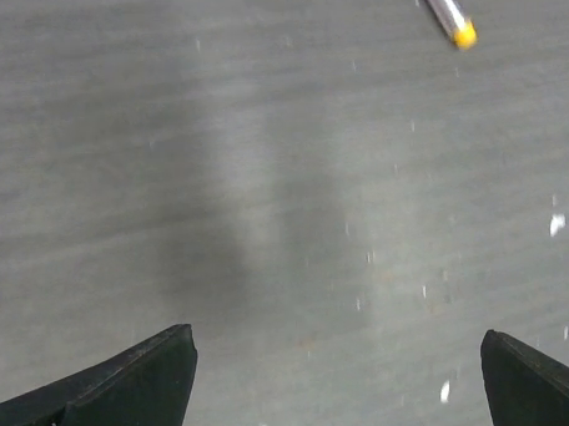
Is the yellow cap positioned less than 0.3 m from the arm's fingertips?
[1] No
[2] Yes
[2]
